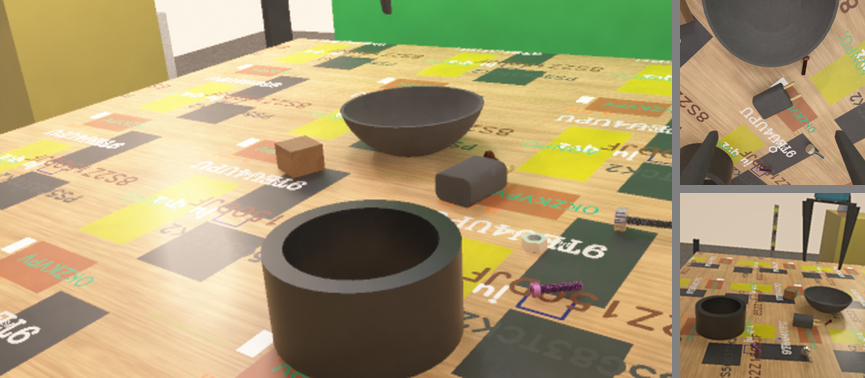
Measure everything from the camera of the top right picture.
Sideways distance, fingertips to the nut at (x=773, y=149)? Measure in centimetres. left by 0.2
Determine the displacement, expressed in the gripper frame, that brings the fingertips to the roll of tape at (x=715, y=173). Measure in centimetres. left by 8.1, down by 13.6 and forward by 7.9
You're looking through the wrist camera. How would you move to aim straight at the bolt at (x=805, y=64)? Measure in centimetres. right by 3.6 and up by 0.4
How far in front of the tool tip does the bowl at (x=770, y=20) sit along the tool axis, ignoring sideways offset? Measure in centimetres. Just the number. 12.1
